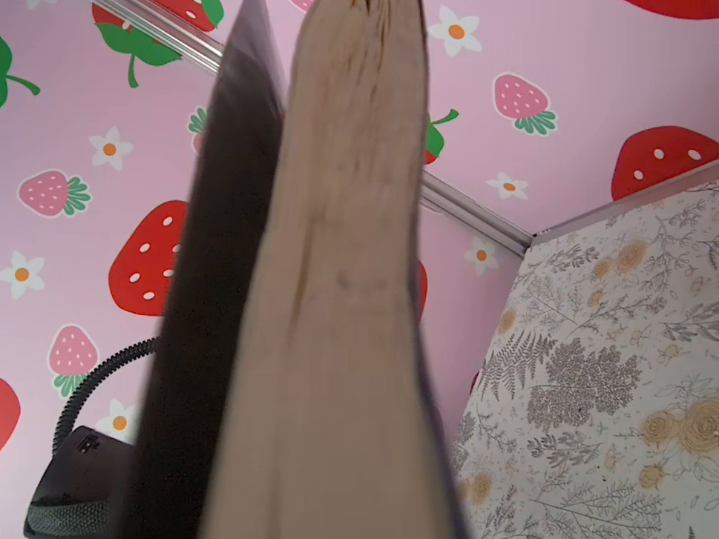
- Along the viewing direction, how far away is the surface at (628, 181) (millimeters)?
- Close to 649 millimetres.
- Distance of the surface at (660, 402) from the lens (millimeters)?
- Roughly 448 millimetres.
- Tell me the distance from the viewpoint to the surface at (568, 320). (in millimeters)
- Estimated at 627 millimetres.
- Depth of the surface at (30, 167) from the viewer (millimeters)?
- It's roughly 706 millimetres from the lens.
